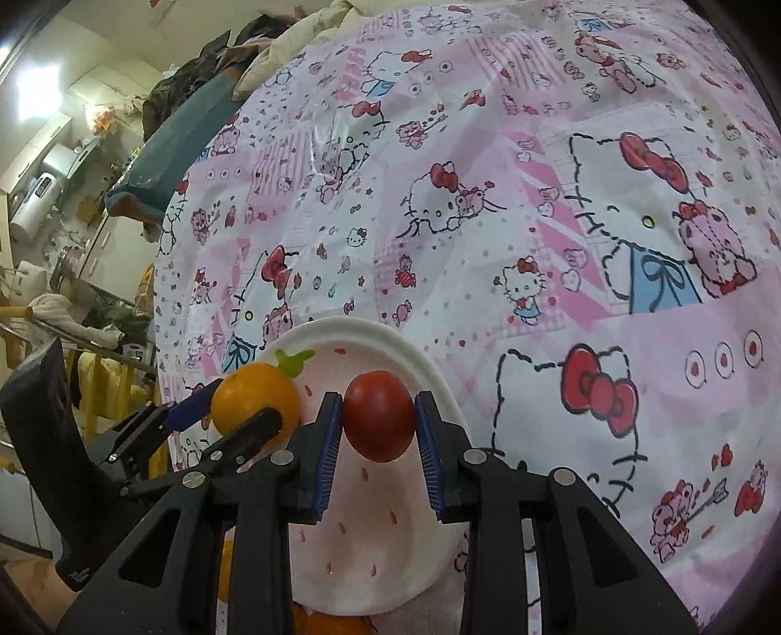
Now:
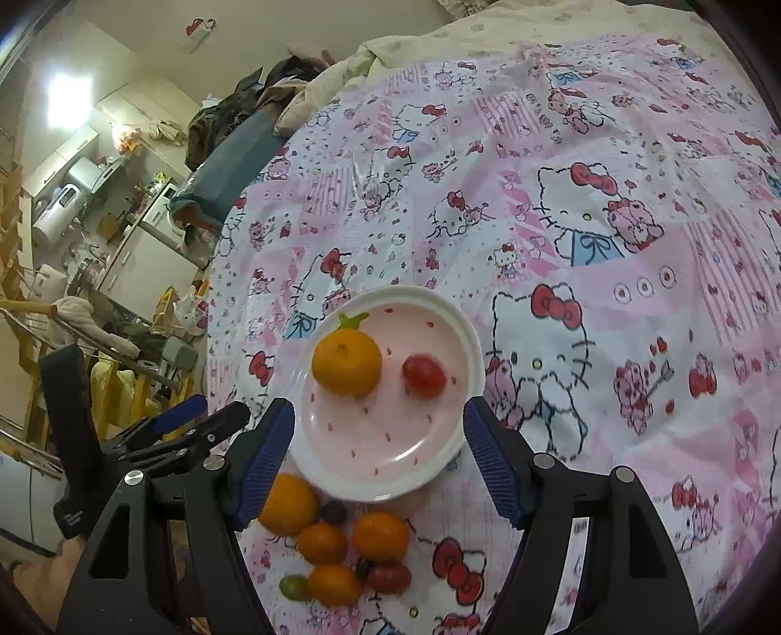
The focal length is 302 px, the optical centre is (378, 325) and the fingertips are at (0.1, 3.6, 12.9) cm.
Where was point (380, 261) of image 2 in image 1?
[331, 270]
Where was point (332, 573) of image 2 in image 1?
out of view
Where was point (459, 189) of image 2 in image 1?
[449, 159]
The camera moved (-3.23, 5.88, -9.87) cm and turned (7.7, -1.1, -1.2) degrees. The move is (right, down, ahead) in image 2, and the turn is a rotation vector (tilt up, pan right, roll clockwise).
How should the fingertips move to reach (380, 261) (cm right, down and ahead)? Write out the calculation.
In image 1: (331, 270)
Lens distortion: small
Corrected for the turn = (331, 270) rotated by (-7.7, 1.1, 1.2) degrees = (338, 310)
Shift in y = 310 - 261 = 49 px
Pixels from centre = 310 - 325 = -15 px
Depth = (focal length * move down - pixels from centre * move ahead) / shift = (302 * 5.88 - (-15) * (-9.87)) / 49 = (1775.76 - 148.05) / 49 = 1627.71 / 49 = 33.2 cm
Right of the camera = (x - centre x) * depth / focal length = (380 - 378) * 33.2 / 302 = 0.2 cm
Down from the camera = (y - centre y) * depth / focal length = (261 - 325) * 33.2 / 302 = -7.0 cm
From the fingertips = (right, down, depth) - fingertips = (0.2, -7.0, 33.2) - (0.1, 3.6, 12.9) = (0.1, -10.6, 20.3) cm
Between the fingers? no
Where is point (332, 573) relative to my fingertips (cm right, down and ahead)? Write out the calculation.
In image 1: out of view, so can't triangulate
Depth by eye ≈ 17.8 cm
Right of the camera ≈ -3.7 cm
Down from the camera ≈ 19.8 cm
From the fingertips = (right, down, depth) - fingertips = (-3.7, 19.8, 17.8) - (0.1, 3.6, 12.9) = (-3.8, 16.2, 4.9) cm
Between the fingers? no
